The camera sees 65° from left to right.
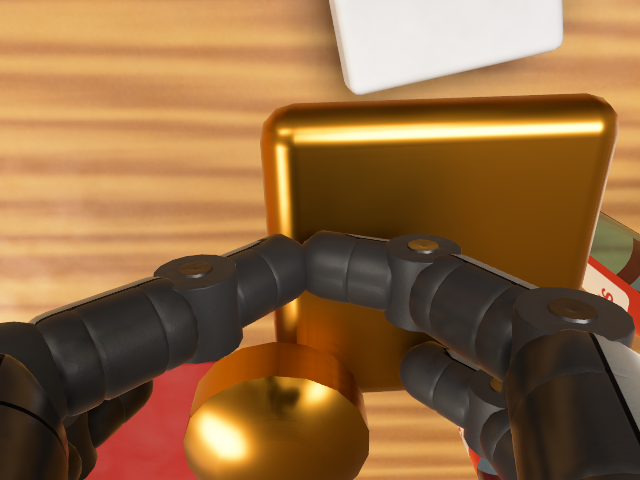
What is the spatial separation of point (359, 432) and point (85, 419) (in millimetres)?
69

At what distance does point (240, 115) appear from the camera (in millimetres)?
434

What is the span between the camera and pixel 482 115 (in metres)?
0.120

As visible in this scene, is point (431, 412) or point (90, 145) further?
point (431, 412)

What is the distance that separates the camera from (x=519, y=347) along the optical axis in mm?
80

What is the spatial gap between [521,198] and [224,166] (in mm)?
355

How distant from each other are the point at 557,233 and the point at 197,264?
9.2 centimetres

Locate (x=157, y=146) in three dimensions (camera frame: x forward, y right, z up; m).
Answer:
(0.441, -0.142, 0.082)

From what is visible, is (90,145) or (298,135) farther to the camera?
(90,145)

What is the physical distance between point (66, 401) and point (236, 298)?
3.4 cm

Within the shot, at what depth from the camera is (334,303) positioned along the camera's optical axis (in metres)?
0.138

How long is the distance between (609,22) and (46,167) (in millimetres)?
494

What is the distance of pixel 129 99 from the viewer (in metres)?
0.425

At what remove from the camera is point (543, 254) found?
134 mm

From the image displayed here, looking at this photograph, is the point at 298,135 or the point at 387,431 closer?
the point at 298,135

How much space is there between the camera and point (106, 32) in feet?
1.328

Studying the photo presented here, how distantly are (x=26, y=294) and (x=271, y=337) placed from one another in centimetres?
24.1

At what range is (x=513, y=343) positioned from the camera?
82 mm

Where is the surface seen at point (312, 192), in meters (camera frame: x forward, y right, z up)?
(0.123, -0.002, 0.012)

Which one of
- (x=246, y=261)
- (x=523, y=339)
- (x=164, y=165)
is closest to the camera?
(x=523, y=339)

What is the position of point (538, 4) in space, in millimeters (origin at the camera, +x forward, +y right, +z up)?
(356, 154, 166)

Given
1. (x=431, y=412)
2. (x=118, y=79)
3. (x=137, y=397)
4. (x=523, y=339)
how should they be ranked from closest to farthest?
1. (x=523, y=339)
2. (x=137, y=397)
3. (x=118, y=79)
4. (x=431, y=412)

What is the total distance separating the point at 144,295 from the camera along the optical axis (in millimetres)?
89
